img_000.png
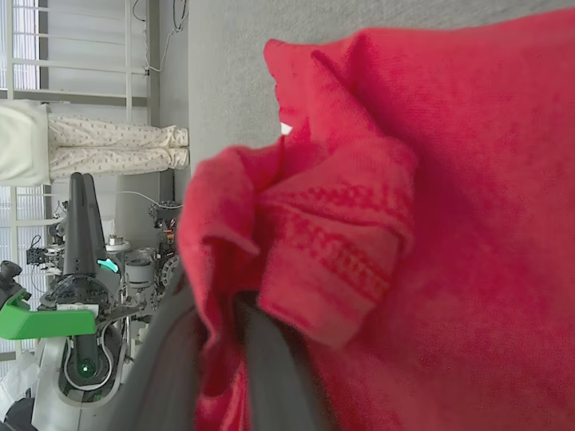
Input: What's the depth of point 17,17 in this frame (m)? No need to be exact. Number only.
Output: 2.8
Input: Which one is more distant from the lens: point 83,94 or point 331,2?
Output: point 83,94
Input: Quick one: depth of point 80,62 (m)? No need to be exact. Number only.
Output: 3.1
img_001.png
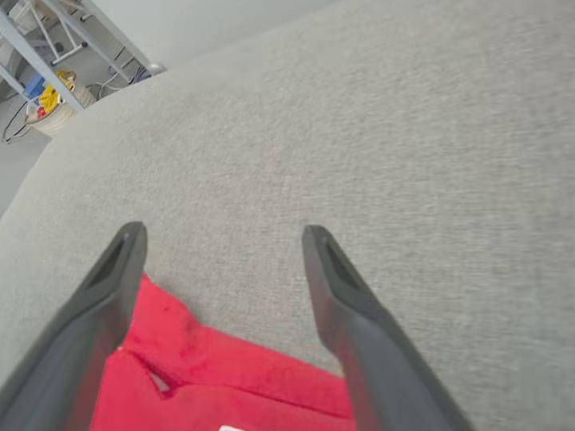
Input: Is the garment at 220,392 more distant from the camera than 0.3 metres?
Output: no
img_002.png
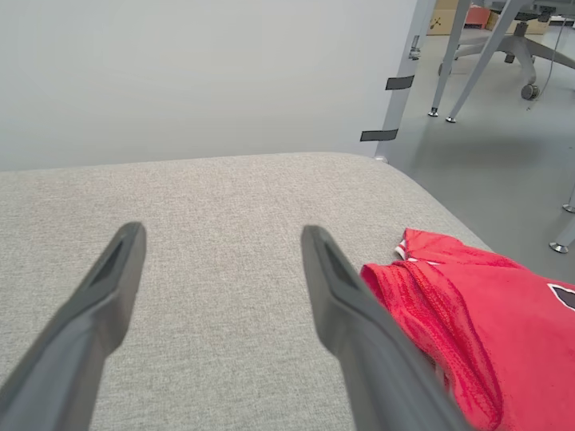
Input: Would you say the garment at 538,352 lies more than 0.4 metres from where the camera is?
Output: no
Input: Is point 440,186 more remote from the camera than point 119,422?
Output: yes
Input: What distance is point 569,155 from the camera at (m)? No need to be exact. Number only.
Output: 1.8
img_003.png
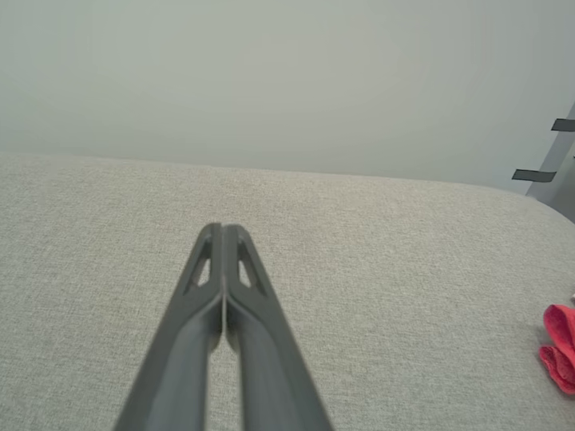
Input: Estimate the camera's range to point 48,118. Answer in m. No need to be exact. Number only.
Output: 0.7
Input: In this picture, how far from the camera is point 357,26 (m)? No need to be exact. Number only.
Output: 0.6
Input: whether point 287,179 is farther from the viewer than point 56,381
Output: yes
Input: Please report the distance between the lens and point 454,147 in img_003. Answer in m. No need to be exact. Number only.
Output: 0.7
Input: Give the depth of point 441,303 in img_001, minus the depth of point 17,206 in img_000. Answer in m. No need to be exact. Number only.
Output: -2.4
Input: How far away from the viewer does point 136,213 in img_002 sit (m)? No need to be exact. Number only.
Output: 0.3
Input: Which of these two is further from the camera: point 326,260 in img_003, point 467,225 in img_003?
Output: point 467,225 in img_003
